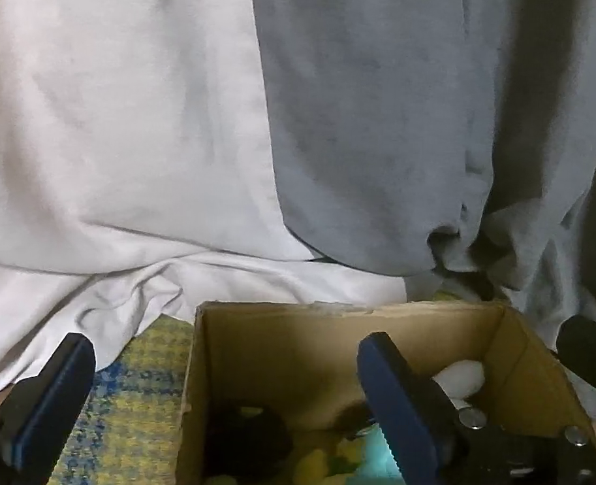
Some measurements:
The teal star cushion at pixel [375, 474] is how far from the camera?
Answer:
20.9 centimetres.
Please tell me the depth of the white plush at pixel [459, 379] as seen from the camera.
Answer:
27.9 centimetres.
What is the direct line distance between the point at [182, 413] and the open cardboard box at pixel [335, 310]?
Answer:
12.3 centimetres.
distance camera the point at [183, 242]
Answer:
40.5 centimetres.
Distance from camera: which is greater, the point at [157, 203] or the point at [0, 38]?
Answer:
The point at [157, 203].
